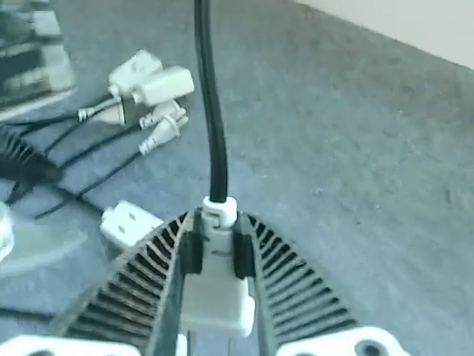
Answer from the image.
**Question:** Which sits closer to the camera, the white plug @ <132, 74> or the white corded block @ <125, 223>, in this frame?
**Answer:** The white corded block.

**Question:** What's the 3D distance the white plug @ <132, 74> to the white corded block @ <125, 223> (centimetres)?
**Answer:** About 14.6 centimetres.

